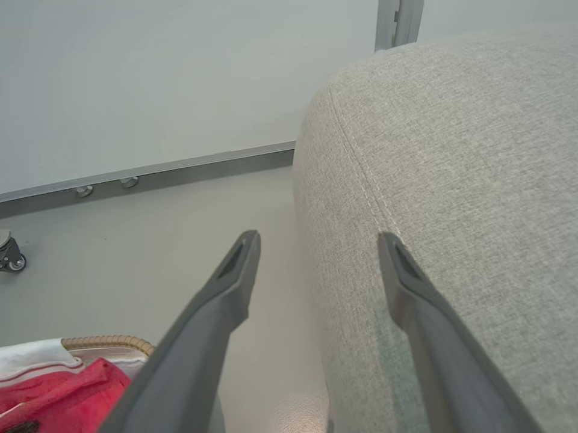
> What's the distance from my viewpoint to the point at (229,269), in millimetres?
Looks like 91 millimetres.
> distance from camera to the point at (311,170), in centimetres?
The point at (311,170) sits about 23.9 centimetres away.
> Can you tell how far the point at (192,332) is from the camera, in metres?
It's 0.070 metres away.
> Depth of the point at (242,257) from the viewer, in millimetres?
94 millimetres or so.
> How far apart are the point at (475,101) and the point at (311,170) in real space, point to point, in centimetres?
~12.2 centimetres
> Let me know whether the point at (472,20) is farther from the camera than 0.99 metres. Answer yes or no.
No
